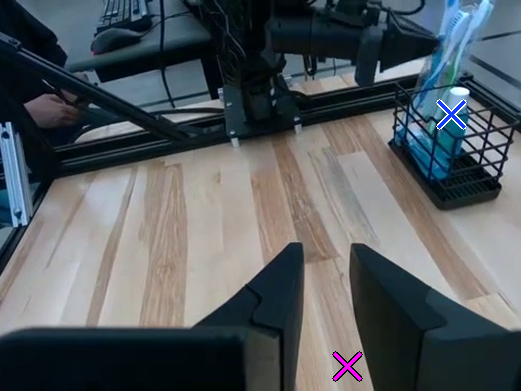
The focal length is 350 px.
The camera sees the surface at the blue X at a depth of 16.1 inches.
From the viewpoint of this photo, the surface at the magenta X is 11.4 inches away.
